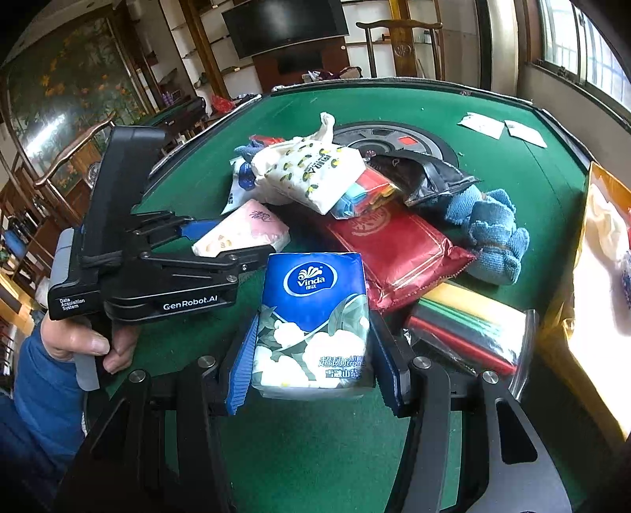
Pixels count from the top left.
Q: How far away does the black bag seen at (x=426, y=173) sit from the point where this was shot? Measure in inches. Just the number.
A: 6.4
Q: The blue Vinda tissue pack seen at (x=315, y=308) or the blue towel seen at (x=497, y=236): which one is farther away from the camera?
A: blue towel
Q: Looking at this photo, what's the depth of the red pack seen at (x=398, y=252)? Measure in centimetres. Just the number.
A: 15.0
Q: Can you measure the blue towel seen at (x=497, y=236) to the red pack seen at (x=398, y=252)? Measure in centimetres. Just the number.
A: 7.6
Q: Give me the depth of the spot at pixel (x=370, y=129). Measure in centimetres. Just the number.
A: 33.8
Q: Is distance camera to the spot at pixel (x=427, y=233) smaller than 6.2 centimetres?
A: No.
